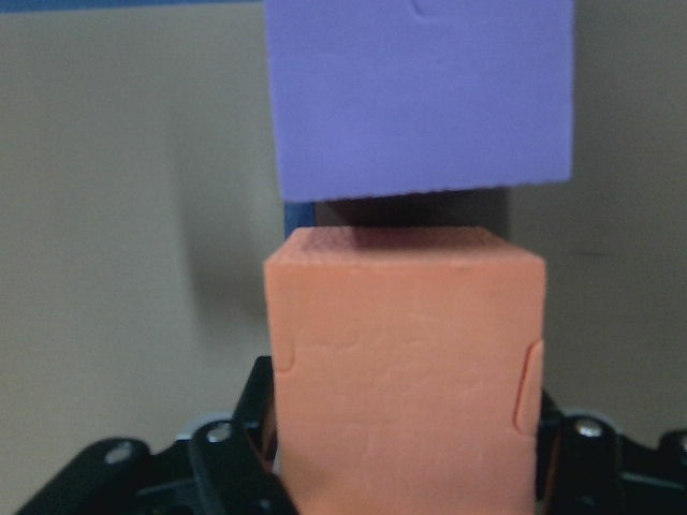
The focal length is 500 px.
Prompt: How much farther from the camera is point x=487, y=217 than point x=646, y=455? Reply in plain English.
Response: About 59 mm further away.

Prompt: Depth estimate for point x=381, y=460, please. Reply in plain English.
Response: 111 mm.

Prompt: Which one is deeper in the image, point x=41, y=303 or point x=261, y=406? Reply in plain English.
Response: Point x=41, y=303 is further.

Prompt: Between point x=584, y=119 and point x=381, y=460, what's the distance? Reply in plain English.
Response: Just about 119 mm.

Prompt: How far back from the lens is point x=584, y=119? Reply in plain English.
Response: I'd estimate 156 mm.

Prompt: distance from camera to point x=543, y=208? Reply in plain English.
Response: It's roughly 162 mm from the lens.

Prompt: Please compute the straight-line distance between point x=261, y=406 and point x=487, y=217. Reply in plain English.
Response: Estimated: 92 mm.

